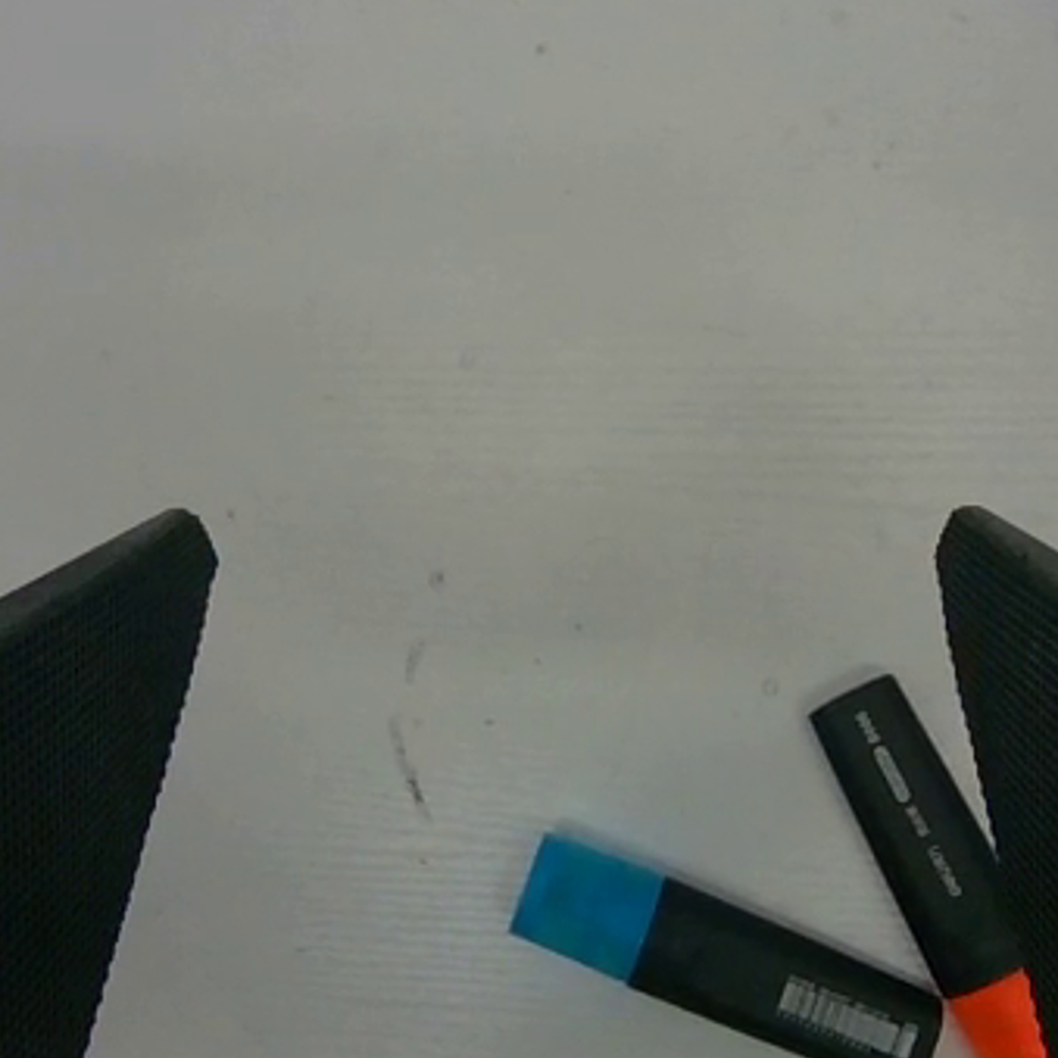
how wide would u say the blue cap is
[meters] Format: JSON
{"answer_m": 0.03}

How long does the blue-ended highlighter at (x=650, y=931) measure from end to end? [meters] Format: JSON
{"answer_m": 0.10}

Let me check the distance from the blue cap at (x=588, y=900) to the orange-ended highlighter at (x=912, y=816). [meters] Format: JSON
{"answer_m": 0.08}

